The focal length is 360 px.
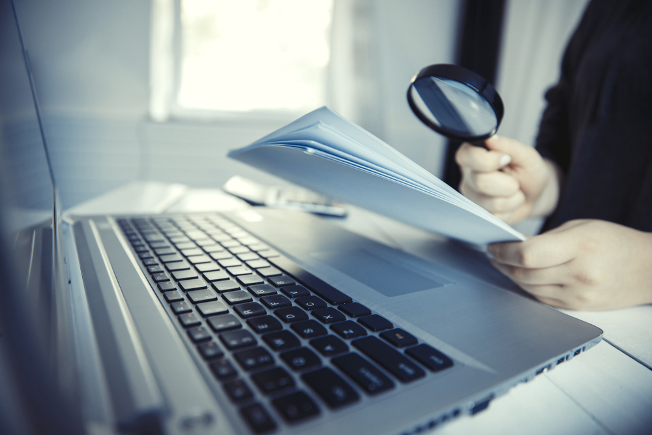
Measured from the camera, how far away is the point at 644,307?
43 centimetres

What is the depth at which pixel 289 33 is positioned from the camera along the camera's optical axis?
2.36 meters

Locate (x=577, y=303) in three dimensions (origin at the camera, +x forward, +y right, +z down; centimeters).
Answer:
(39, 28, 9)

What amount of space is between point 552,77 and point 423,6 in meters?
0.88

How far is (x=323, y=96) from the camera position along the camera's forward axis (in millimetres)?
2461

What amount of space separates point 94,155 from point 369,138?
210 centimetres

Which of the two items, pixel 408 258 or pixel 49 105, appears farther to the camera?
pixel 49 105

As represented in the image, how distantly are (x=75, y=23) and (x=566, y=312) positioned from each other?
7.70 ft

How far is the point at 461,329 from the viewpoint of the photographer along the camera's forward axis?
29 centimetres

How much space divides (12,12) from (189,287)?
0.39m

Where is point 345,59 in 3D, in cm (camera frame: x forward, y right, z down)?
(211, 11, -93)

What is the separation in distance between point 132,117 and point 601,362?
7.28 feet

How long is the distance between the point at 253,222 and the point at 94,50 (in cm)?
186

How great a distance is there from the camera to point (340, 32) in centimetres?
209

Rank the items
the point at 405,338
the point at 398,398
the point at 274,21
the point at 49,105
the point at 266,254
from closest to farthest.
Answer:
the point at 398,398 → the point at 405,338 → the point at 266,254 → the point at 49,105 → the point at 274,21

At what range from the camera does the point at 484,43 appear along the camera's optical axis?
81.6 inches

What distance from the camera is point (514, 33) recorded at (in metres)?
2.09

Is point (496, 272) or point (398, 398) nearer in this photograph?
point (398, 398)

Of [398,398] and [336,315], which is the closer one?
[398,398]

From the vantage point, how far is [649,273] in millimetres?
410

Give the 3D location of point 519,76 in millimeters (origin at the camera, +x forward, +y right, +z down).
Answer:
(2082, 1123, -818)

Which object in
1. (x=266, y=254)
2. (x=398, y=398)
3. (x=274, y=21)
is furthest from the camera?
(x=274, y=21)

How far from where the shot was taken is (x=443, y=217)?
38cm
